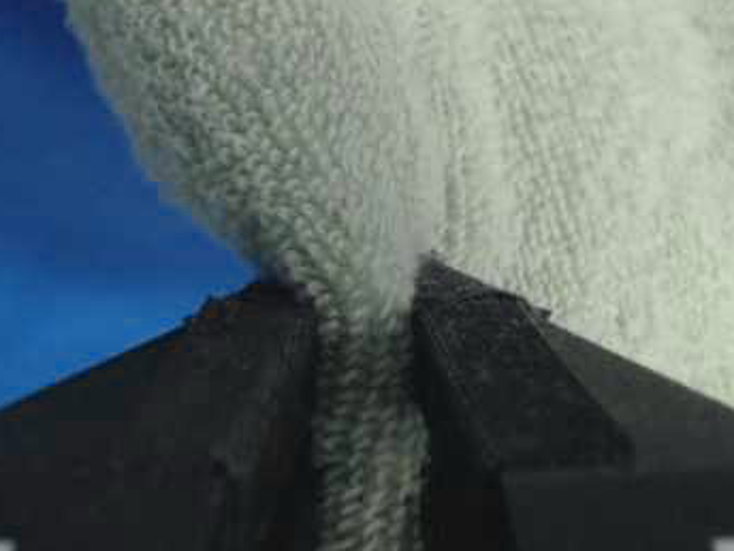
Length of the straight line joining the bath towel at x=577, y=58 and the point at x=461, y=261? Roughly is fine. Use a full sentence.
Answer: The actual distance between the bath towel at x=577, y=58 and the point at x=461, y=261 is close to 4 cm.
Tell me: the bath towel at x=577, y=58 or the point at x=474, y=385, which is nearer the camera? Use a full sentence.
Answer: Between the bath towel at x=577, y=58 and the point at x=474, y=385, the one closer to the camera is the point at x=474, y=385.
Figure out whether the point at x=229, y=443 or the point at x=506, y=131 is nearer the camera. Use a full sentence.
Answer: The nearer to the camera, of the point at x=506, y=131 and the point at x=229, y=443, is the point at x=229, y=443.
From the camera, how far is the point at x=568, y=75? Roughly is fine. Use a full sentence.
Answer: The camera sees the point at x=568, y=75 at a depth of 18 cm.
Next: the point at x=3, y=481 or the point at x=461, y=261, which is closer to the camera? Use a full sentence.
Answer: Out of the point at x=3, y=481 and the point at x=461, y=261, closest to the camera is the point at x=3, y=481.
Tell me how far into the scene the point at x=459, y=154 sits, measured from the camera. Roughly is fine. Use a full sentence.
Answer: Looking through the camera, the point at x=459, y=154 is about 16 cm away.
